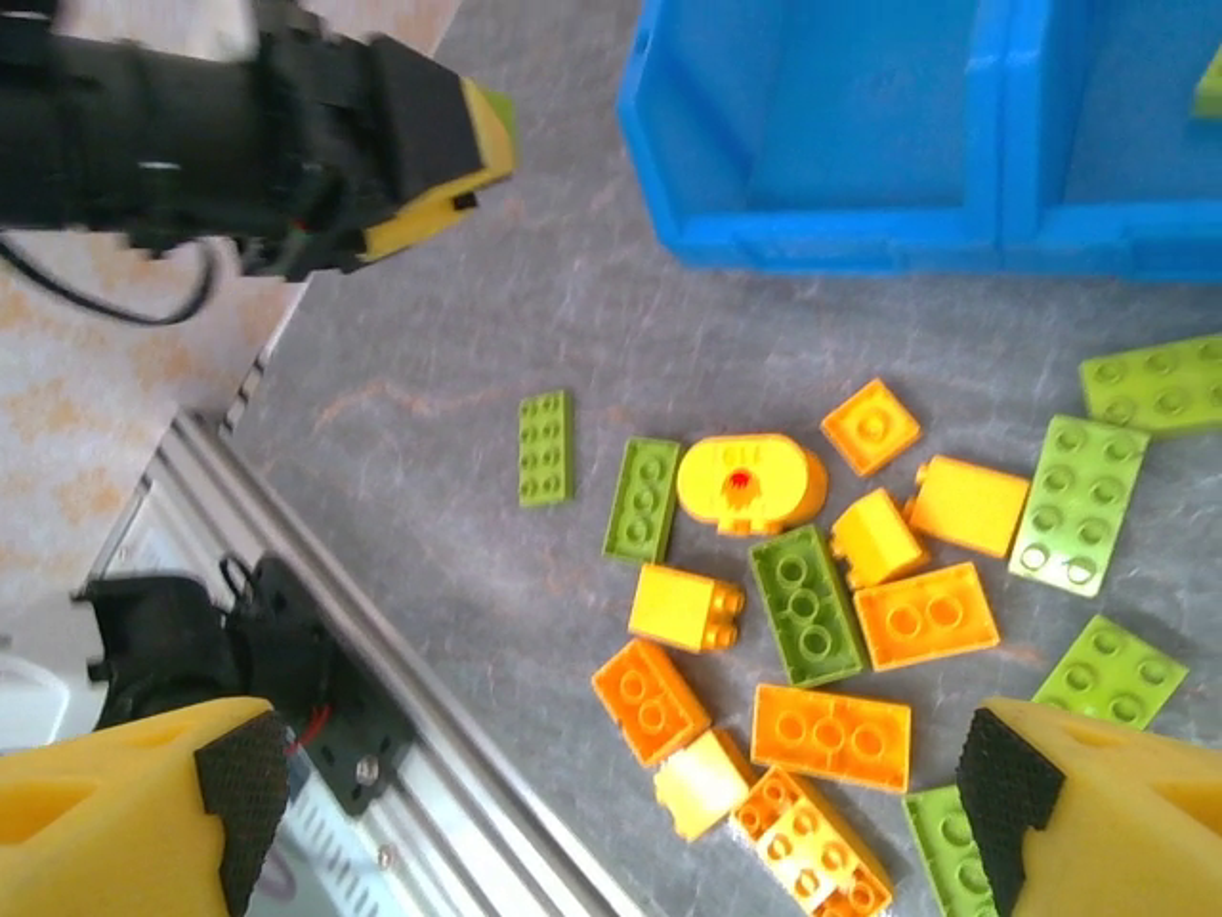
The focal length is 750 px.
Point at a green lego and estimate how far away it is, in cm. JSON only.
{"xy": [1114, 677], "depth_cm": 26.2}
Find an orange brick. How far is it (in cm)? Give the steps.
Position in the image: (930, 616)
Opposite edges: (863, 635), (986, 602)
Apparent span = √((986 - 863)² + (635 - 602)²) = 127 px
Real span ≈ 4.9 cm
Depth = focal length × real span / apparent span = 750 × 4.9 / 127 = 28.9 cm
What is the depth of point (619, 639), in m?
0.39
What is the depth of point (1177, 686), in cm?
26.8
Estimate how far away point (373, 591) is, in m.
0.49
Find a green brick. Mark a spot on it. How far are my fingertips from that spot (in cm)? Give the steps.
Where the fingertips would meet: pixel (621, 733), depth ≈ 9.3 cm
Green brick: pixel (1089, 467), depth ≈ 27.7 cm
Forward = object depth - fingertip depth = 27.7 - 9.3 = 18.4 cm
Right of the fingertips ≈ 17.6 cm
Down from the fingertips ≈ -3.0 cm
Distance = √(forward² + right² + down²) = √(18.4² + 17.6² + (-3.0)²) = 25.6 cm
